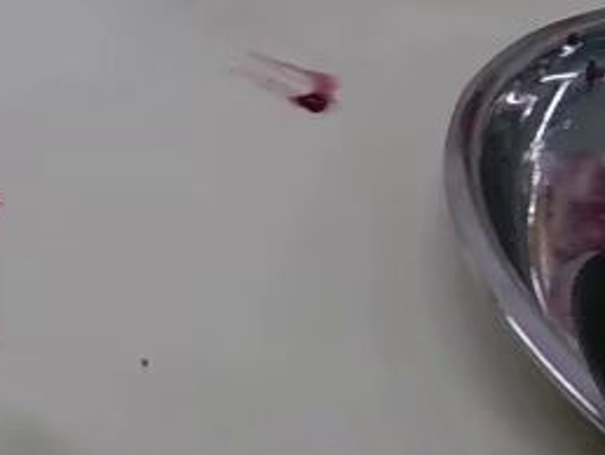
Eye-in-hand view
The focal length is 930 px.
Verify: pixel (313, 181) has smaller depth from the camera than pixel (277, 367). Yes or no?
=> no
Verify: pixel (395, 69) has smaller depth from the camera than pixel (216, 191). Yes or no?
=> no
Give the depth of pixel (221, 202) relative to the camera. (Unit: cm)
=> 18.0
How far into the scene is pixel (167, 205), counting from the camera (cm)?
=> 17.7
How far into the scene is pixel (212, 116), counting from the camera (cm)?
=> 20.0
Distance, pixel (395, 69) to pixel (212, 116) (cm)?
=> 4.8
